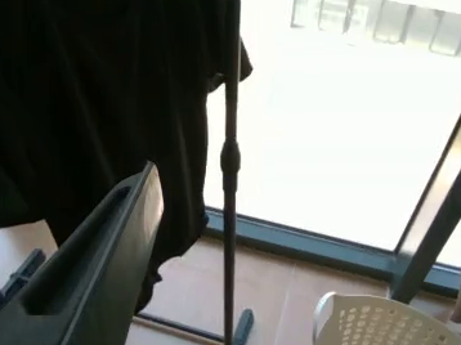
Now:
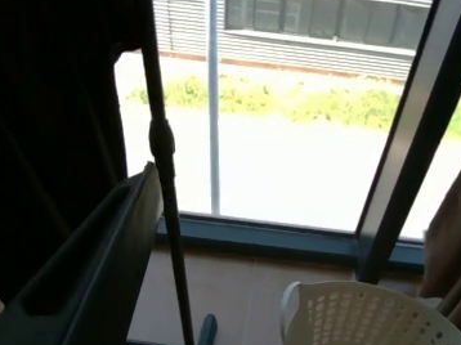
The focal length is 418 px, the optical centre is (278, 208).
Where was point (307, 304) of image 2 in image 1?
[339, 313]
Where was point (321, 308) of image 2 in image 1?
[352, 319]
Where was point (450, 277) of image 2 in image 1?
out of view
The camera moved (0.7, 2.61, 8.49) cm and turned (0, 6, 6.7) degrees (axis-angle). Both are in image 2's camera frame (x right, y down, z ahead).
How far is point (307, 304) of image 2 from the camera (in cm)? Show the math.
In image 1: (339, 313)
Lens distortion: small
Without the rotation = (339, 313) rotated by (0, -6, -6.7) degrees = (307, 307)
Parallax in y = 307 - 304 = 3 px, too small to triangulate
Estimated depth ≈ 112.1 cm
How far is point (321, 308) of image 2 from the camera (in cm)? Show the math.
In image 1: (352, 319)
Lens distortion: small
Without the rotation = (352, 319) rotated by (0, -6, -6.7) degrees = (320, 311)
Parallax in y = 311 - 308 = 3 px, too small to triangulate
Estimated depth ≈ 115.0 cm
